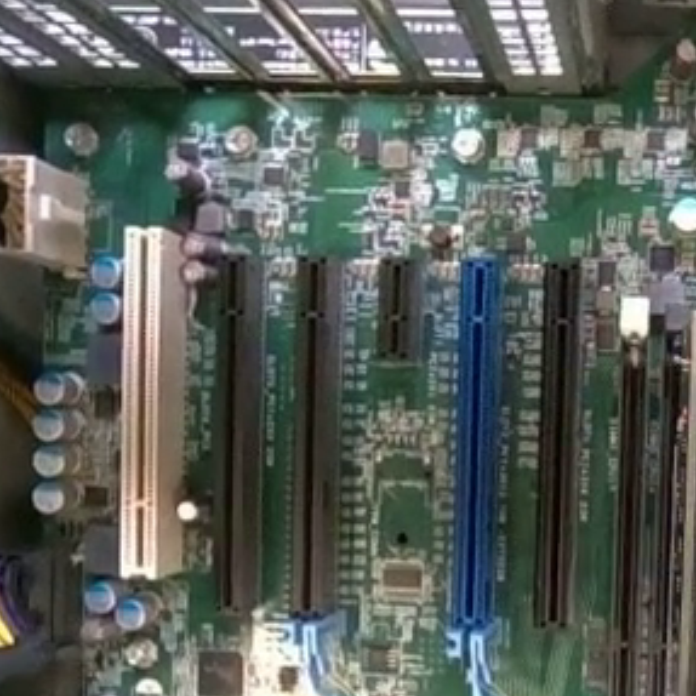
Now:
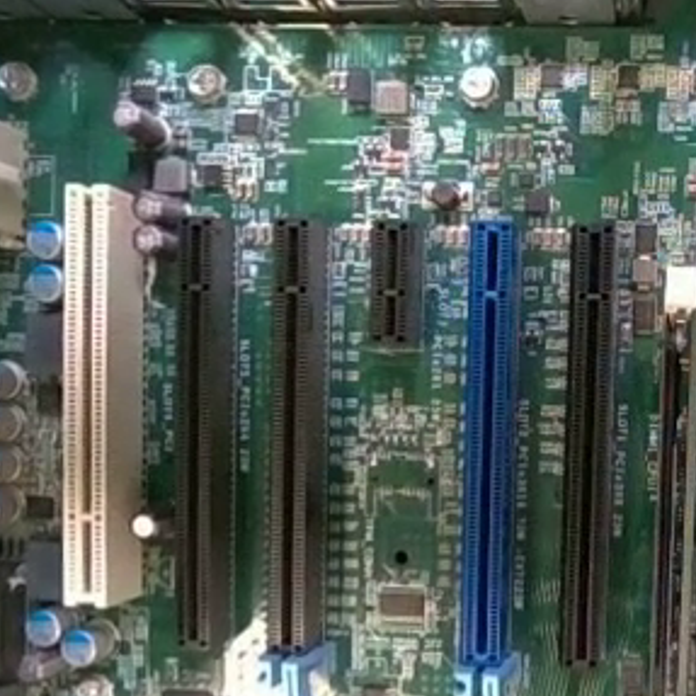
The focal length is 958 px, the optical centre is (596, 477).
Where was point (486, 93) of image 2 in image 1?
[474, 151]
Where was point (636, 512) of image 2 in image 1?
[598, 501]
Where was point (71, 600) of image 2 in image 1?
[126, 572]
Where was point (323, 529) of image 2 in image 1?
[336, 515]
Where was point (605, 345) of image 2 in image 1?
[572, 361]
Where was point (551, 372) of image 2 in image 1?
[528, 383]
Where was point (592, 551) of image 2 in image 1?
[562, 533]
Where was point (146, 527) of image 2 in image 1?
[189, 512]
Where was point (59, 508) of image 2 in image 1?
[115, 496]
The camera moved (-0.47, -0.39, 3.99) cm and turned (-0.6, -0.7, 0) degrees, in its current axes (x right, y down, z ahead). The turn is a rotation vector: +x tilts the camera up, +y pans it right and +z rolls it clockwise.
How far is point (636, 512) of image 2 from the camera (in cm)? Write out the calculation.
Same point in image 1: (598, 501)
Lens distortion: small
Corrected for the turn = (598, 501) rotated by (0.6, 0.7, 0) degrees = (610, 491)
Shift in x = 610 − 636 = -26 px
Pixels from centre = 610 − 596 = 14 px
Depth = (focal length × move right − pixels from centre × move ahead) / shift = (958 × (-0.47) − 14 × 3.99) / (-26) = (-450.26 − 55.86) / (-26) = -506.12 / (-26) = 19.5 cm
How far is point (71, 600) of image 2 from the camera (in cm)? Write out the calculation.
Same point in image 1: (126, 572)
Lens distortion: small
Corrected for the turn = (126, 572) rotated by (0.6, 0.7, 0) degrees = (141, 561)
Shift in x = 141 − 71 = 70 px
Pixels from centre = 141 − 596 = -455 px
Depth = (focal length × move right − pixels from centre × move ahead) / shift = (958 × (-0.47) − (-455) × 3.99) / 70 = (-450.26 − (-1815.45)) / 70 = 1365.19 / 70 = 19.5 cm
